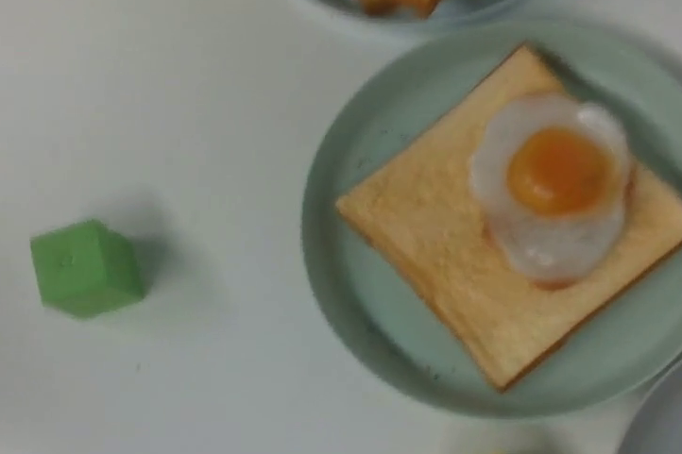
Q1. Teleop here, how wide is the egg at (550, 165) so I can set the jaws? Answer in a sentence.
A1. It's about 6.6 cm across.

Q2. What's the length of the vector from the egg at (550, 165) to the toast at (411, 208)? Tell me briefly.
A2. Around 6.4 cm.

Q3. How much distance separates the camera from the toast at (411, 208)? Answer in a sentence.
A3. It's 38.6 cm away.

